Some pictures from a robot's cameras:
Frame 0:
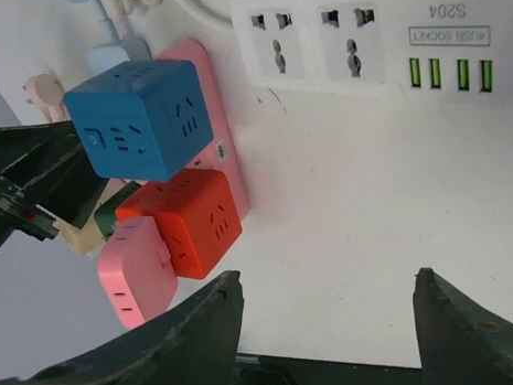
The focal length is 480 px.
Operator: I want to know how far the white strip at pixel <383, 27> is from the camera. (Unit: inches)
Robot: 7.8 inches
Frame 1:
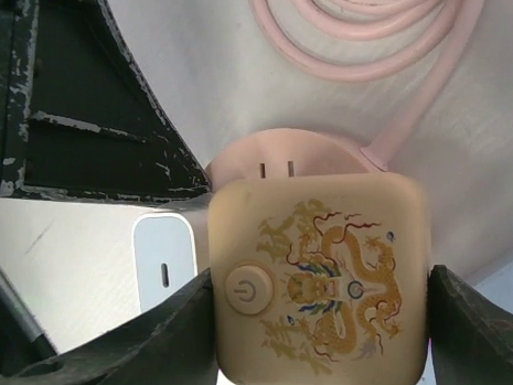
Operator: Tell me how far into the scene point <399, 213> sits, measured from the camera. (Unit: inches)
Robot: 4.2 inches
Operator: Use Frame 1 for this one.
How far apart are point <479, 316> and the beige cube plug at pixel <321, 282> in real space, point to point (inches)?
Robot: 1.4 inches
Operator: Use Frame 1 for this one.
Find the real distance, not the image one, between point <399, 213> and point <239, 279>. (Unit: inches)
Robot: 1.7 inches
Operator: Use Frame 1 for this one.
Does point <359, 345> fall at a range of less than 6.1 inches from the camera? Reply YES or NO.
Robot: YES
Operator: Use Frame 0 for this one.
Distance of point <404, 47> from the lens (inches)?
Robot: 7.7 inches
